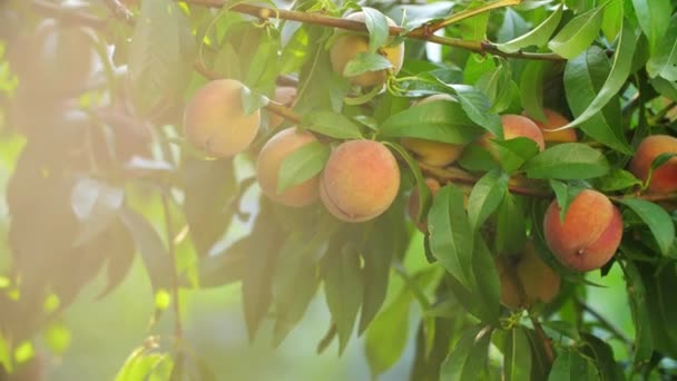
How wide do my fingers need to spread to hold the ripe peach at [584, 231]? Answer in a sentence.
The span of the ripe peach at [584, 231] from edge to edge is 0.07 m.
Need depth of the ripe peach at [584, 231] from the camera. Answer in a sentence.
The camera is separated from the ripe peach at [584, 231] by 1.21 m.
